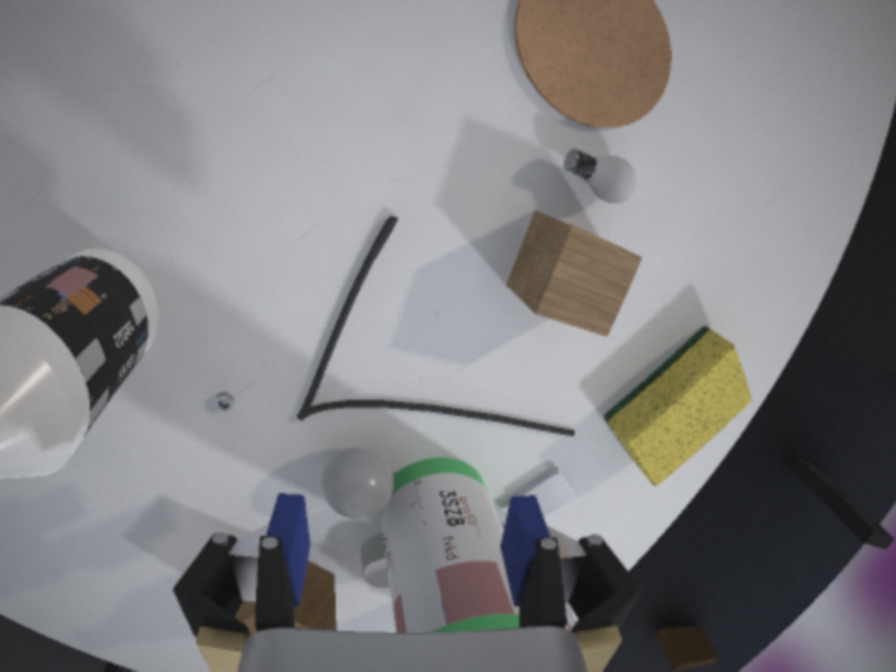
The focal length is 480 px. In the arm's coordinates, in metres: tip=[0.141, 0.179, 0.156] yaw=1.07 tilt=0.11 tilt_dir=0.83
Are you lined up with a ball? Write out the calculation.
Ball: at (357, 482)
Spot straight below the gripper: (379, 374)
Offset right in the image: about -0.015 m
Offset up in the image: about -0.044 m
Image right, in the arm's axes = (cos(yaw), sin(yaw)) = (cos(1.07), sin(1.07)) = (0.480, 0.877)
Image up, in the arm's axes = (-sin(yaw), cos(yaw)) = (-0.877, 0.480)
Move = offset right * image right + offset up * image up = -0.015 * (0.480, 0.877) + (-0.044) * (-0.877, 0.480) = (0.031, -0.034) m
Goal = tip + move = (0.141, 0.179) + (0.031, -0.034) = (0.172, 0.145) m
Length of the move = sqrt(0.031^2 + (-0.034)^2) = 0.046 m
Lined up (within 0.02 m)? 0.046 >= 0.02, so no
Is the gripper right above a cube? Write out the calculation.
Cube: at (572, 275)
Spot straight below the gripper: (379, 374)
Offset right in the image: about 0.078 m
Offset up in the image: about 0.066 m
Image right, in the arm's axes = (cos(yaw), sin(yaw)) = (cos(1.07), sin(1.07)) = (0.480, 0.877)
Image up, in the arm's axes = (-sin(yaw), cos(yaw)) = (-0.877, 0.480)
Move = offset right * image right + offset up * image up = 0.078 * (0.480, 0.877) + 0.066 * (-0.877, 0.480) = (-0.020, 0.100) m
Goal = tip + move = (0.141, 0.179) + (-0.020, 0.100) = (0.121, 0.279) m
Length of the move = sqrt((-0.020)^2 + 0.100^2) = 0.102 m
Lined up (within 0.02 m)? 0.102 >= 0.02, so no
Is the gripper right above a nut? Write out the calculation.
Nut: at (221, 406)
Spot straight below the gripper: (379, 374)
Offset right in the image: about -0.086 m
Offset up in the image: about -0.015 m
Image right, in the arm's axes = (cos(yaw), sin(yaw)) = (cos(1.07), sin(1.07)) = (0.480, 0.877)
Image up, in the arm's axes = (-sin(yaw), cos(yaw)) = (-0.877, 0.480)
Move = offset right * image right + offset up * image up = -0.086 * (0.480, 0.877) + (-0.015) * (-0.877, 0.480) = (-0.028, -0.083) m
Goal = tip + move = (0.141, 0.179) + (-0.028, -0.083) = (0.113, 0.096) m
Length of the move = sqrt((-0.028)^2 + (-0.083)^2) = 0.088 m
Lined up (within 0.02 m)? 0.088 >= 0.02, so no
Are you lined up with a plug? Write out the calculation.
Plug: at (547, 491)
Spot straight below the gripper: (379, 374)
Offset right in the image: about 0.109 m
Offset up in the image: about -0.089 m
Image right, in the arm's axes = (cos(yaw), sin(yaw)) = (cos(1.07), sin(1.07)) = (0.480, 0.877)
Image up, in the arm's axes = (-sin(yaw), cos(yaw)) = (-0.877, 0.480)
Move = offset right * image right + offset up * image up = 0.109 * (0.480, 0.877) + (-0.089) * (-0.877, 0.480) = (0.130, 0.053) m
Goal = tip + move = (0.141, 0.179) + (0.130, 0.053) = (0.271, 0.232) m
Length of the move = sqrt(0.130^2 + 0.053^2) = 0.140 m
Lined up (within 0.02 m)? 0.140 >= 0.02, so no
